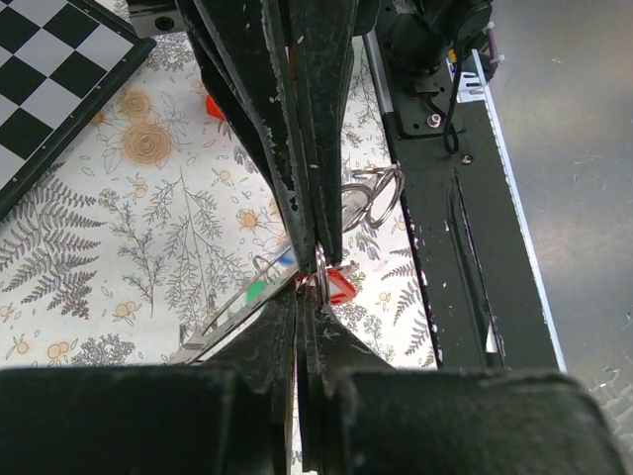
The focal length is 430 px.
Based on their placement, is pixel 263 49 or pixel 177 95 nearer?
pixel 263 49

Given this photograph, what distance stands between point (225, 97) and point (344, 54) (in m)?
0.056

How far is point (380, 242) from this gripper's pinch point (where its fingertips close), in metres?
0.275

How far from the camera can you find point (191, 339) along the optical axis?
355 mm

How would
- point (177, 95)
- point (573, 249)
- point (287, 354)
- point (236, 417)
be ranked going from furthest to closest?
1. point (573, 249)
2. point (177, 95)
3. point (287, 354)
4. point (236, 417)

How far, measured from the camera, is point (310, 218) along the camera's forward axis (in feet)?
0.351

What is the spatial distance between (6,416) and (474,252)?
439 mm

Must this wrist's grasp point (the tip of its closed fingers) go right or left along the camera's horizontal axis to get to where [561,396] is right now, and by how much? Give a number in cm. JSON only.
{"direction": "right", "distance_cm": 2.4}

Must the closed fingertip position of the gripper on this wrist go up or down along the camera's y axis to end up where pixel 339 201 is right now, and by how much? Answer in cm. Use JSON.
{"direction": "up", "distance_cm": 2.9}

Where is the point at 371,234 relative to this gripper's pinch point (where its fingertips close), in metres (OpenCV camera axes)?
(0.058, -0.024, 0.267)

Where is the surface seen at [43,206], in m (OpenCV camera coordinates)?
(-0.238, -0.027, 0.362)

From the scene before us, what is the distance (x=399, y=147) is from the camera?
1.448ft

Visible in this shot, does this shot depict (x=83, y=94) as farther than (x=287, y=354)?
Yes

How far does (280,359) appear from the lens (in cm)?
8.1

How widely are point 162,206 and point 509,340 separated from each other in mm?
353

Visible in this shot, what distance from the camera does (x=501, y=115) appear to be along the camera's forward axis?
0.475 m

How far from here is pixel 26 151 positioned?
35.1cm

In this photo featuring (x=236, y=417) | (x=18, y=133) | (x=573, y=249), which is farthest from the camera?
(x=573, y=249)

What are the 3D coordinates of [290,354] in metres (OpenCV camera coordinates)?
(-0.005, 0.024, 0.085)

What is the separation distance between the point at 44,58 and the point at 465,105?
417 millimetres

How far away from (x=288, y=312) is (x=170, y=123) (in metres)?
0.343

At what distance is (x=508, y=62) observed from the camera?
494 millimetres

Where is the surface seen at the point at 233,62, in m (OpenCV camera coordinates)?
(-0.018, -0.037, 0.090)

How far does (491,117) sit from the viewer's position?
0.471 meters

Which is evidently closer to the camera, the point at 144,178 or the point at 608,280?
the point at 144,178

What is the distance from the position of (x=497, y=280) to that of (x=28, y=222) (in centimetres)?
43.8

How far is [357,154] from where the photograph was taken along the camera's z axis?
17.03 inches
